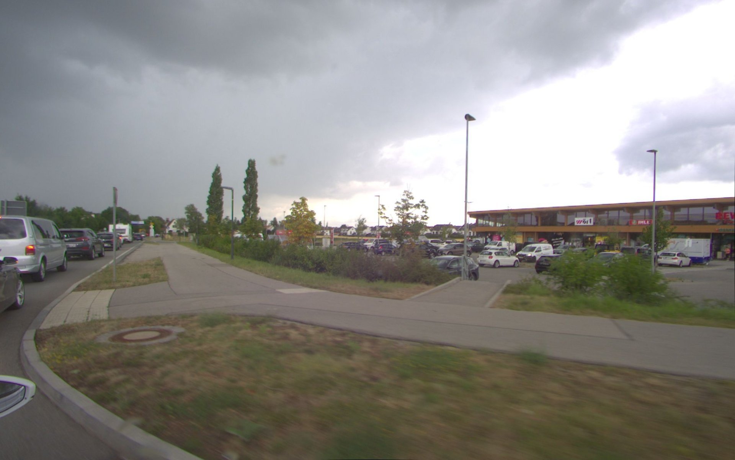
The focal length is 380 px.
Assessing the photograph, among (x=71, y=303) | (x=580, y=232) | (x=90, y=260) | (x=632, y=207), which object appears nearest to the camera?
(x=71, y=303)

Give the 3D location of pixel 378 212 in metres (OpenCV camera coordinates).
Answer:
(0.47, -1.07, 16.85)

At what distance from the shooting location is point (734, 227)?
46.3 metres

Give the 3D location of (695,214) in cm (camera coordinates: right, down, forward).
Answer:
(4912, -320, 5636)

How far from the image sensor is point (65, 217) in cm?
7919

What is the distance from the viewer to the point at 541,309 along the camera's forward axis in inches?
301

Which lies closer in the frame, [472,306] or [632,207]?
[472,306]

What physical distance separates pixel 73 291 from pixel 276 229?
34.3 meters

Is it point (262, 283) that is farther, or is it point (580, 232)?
point (580, 232)

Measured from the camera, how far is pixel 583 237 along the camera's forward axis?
63545mm

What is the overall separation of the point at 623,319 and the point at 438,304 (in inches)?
135

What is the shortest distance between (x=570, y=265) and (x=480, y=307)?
625 cm

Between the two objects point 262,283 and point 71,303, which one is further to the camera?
point 262,283

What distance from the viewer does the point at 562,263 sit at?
12.8 meters

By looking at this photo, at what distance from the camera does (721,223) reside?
53.9 metres

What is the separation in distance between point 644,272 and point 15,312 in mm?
14222

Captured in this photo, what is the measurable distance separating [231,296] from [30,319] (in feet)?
11.3

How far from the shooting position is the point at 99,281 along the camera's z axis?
10440 mm

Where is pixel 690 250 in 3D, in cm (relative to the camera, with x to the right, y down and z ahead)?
(3506, 142, 4081)

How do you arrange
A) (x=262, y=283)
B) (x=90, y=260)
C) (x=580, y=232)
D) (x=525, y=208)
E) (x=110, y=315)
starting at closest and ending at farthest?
(x=110, y=315) < (x=262, y=283) < (x=90, y=260) < (x=580, y=232) < (x=525, y=208)

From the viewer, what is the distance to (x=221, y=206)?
7897 centimetres

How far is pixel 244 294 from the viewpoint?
9040 mm

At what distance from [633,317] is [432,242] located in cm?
6019
